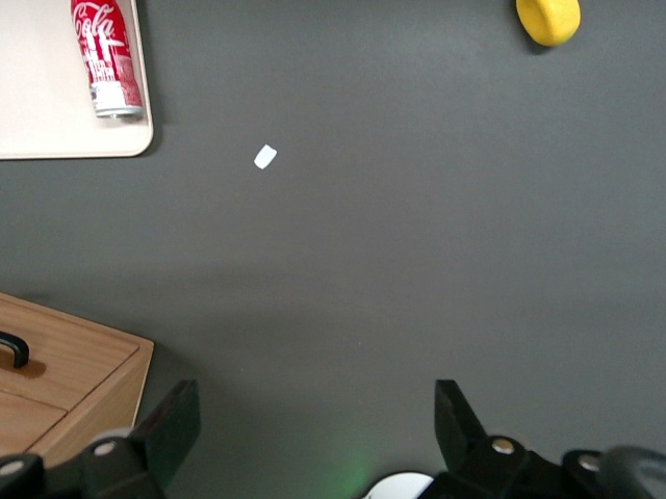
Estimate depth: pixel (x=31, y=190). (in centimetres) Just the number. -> 52.7
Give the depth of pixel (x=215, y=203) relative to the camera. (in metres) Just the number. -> 0.528
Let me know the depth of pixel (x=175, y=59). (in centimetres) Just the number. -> 48.8
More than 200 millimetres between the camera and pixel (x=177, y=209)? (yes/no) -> yes
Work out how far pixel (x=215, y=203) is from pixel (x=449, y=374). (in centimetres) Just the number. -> 41.0
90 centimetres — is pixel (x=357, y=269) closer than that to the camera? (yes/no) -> yes
